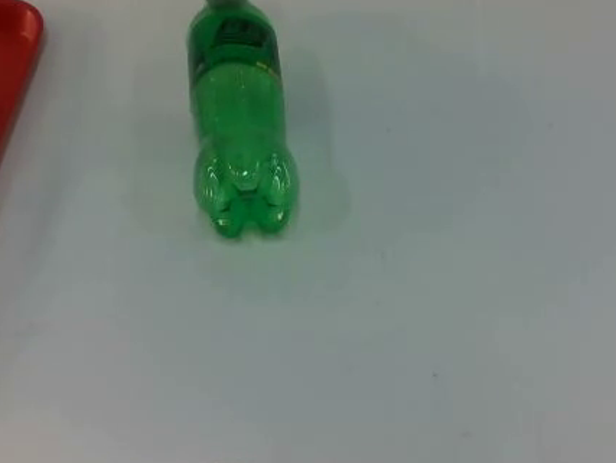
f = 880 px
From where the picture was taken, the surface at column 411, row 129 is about 591 mm away.
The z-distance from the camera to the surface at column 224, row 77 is 540 mm.
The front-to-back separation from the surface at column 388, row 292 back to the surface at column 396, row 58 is 150 mm.
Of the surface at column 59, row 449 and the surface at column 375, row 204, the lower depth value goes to the surface at column 59, row 449.
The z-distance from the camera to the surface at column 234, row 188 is 501 mm.
